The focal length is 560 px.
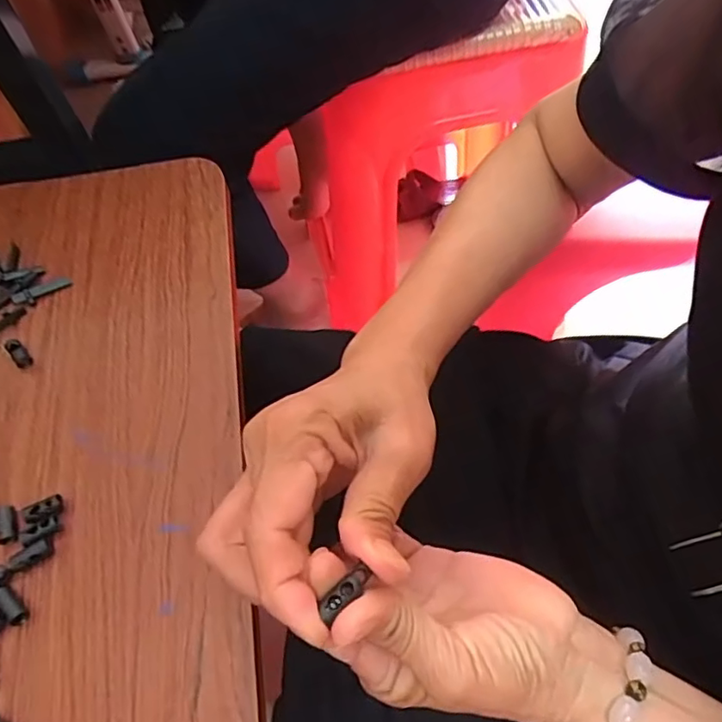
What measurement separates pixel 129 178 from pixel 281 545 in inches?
13.50

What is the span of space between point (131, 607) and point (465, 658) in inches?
6.53

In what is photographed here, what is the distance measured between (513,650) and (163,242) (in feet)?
1.087

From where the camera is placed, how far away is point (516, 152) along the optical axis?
345mm

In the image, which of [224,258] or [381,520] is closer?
[381,520]

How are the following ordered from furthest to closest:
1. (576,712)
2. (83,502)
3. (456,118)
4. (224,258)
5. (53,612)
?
(456,118) → (224,258) → (83,502) → (53,612) → (576,712)

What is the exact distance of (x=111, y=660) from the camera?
0.263 metres

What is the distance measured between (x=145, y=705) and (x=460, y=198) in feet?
1.018

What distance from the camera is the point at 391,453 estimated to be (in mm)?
224

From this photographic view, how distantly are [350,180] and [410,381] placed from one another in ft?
1.721

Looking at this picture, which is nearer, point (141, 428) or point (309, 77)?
point (141, 428)

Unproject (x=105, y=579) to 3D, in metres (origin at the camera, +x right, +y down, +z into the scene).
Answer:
(-0.126, 0.109, 0.283)

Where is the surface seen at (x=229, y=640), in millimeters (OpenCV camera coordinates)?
(-62, 133, 267)

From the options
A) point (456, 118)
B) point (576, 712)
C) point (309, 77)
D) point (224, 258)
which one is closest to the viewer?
point (576, 712)

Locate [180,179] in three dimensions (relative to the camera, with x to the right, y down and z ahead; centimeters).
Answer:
(-13.2, -13.3, 43.1)

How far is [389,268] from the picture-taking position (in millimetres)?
795

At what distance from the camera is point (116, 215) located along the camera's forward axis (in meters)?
0.418

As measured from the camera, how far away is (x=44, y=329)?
1.218 ft

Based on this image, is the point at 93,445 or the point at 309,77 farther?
the point at 309,77

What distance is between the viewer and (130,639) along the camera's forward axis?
267 mm

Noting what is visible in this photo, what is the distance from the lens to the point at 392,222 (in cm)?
73.9

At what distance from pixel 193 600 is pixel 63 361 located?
0.574 ft

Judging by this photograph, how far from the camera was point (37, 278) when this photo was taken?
0.388 metres
